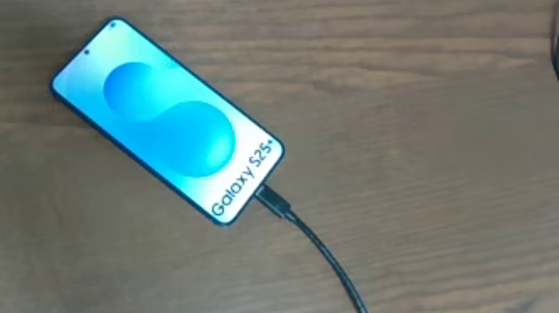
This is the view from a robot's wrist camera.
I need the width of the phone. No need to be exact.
about 7 cm

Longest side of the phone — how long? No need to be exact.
about 15 cm

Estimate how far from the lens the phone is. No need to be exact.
about 38 cm

